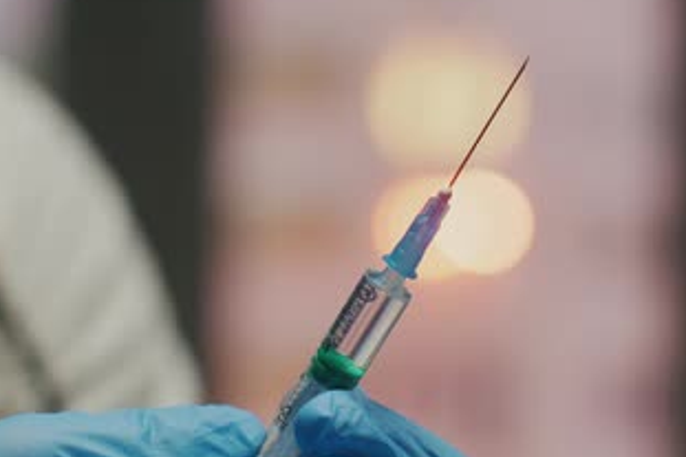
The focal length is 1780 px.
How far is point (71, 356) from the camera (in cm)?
49.9
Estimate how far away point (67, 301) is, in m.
0.507
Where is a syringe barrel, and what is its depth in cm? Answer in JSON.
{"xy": [340, 354], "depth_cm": 37.6}
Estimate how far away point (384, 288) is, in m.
0.369
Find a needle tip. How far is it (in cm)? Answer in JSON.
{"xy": [488, 122], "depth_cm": 35.7}
